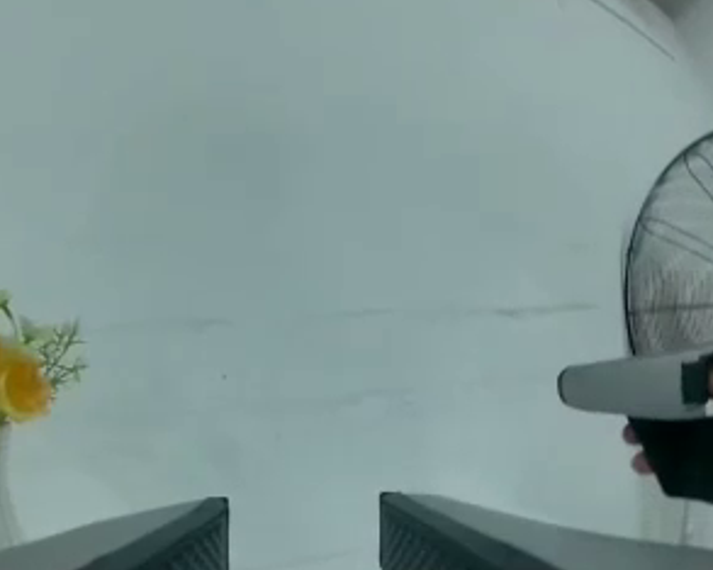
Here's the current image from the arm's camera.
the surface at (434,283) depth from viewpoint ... 21.1 inches.
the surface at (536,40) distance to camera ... 32.4 inches.
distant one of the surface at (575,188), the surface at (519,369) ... The surface at (575,188).
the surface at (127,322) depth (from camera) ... 14.4 inches.
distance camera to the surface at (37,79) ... 14.6 inches.
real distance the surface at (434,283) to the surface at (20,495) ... 23.9 inches.
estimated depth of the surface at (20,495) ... 10.6 inches.
